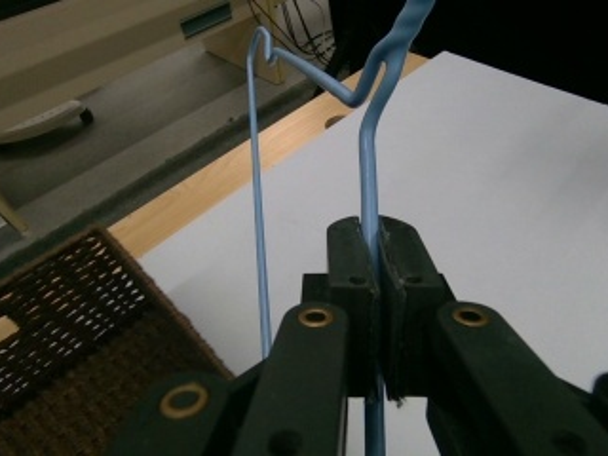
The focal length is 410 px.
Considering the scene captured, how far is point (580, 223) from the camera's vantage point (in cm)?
43.3

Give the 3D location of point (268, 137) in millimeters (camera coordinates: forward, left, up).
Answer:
(629, 52, 137)

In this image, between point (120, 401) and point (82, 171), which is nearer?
point (120, 401)

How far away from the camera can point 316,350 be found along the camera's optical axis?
6.3 cm

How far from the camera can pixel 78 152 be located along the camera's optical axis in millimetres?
1683

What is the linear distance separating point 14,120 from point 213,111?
2.368 ft

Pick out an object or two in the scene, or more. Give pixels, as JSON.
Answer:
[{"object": "thin blue wire hanger", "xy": [369, 160]}]

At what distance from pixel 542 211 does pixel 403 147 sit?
19.0 cm

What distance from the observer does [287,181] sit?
1.746 ft

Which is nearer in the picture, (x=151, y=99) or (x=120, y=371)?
(x=120, y=371)

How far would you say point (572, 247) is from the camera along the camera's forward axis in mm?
414

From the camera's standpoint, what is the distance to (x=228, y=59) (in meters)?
2.025

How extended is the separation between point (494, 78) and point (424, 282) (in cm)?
66.4

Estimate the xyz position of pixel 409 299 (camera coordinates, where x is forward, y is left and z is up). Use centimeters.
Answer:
(7.6, -2.0, -1.3)

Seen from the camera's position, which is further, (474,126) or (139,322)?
(474,126)

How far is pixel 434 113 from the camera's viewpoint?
0.590 m

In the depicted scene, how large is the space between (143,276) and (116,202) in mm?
1312

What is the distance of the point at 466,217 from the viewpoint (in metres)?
0.458
